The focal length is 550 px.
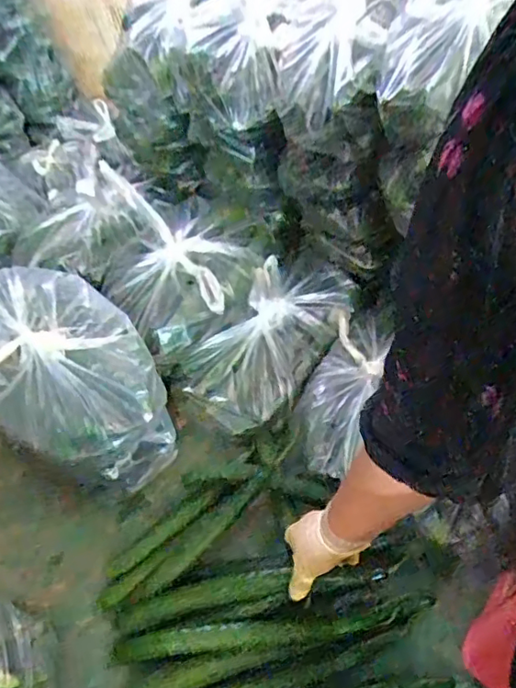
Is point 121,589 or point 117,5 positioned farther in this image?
point 117,5

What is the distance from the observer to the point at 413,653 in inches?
24.41

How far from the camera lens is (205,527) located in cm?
73.1

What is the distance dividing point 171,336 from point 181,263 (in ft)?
0.44

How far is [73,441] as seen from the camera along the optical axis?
0.72m

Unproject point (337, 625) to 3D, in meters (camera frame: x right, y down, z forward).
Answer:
(0.098, 0.351, 0.637)

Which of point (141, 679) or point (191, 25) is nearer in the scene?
point (141, 679)

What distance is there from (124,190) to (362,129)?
0.37 metres

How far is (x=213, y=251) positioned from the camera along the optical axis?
97.9 cm

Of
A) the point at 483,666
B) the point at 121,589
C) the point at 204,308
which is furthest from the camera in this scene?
the point at 204,308

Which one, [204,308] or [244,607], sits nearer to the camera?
[244,607]

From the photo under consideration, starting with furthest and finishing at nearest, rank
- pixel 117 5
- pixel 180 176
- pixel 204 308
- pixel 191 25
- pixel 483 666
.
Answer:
pixel 117 5, pixel 180 176, pixel 191 25, pixel 204 308, pixel 483 666

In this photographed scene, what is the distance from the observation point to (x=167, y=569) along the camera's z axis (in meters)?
0.71

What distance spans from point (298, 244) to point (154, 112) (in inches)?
14.22

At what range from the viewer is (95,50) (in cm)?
167.6

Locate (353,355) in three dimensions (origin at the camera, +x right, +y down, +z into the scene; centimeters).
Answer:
(15.0, 2.0, 86.1)

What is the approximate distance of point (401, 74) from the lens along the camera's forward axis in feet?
2.50

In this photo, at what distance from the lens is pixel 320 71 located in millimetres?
887

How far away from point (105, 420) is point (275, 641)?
355 mm

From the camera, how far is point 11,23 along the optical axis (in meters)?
1.35

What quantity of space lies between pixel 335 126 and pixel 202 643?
2.385 ft

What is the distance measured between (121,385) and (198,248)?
314mm

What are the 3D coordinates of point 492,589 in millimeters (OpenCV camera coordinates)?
(299, 311, 639)
